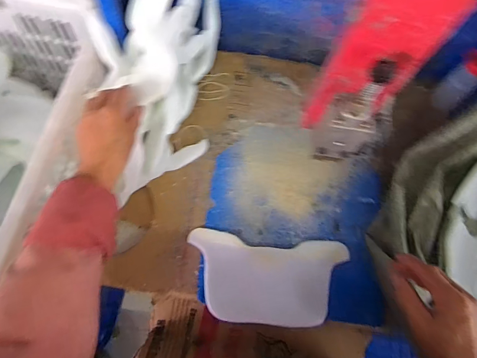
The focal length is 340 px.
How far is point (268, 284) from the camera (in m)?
0.52
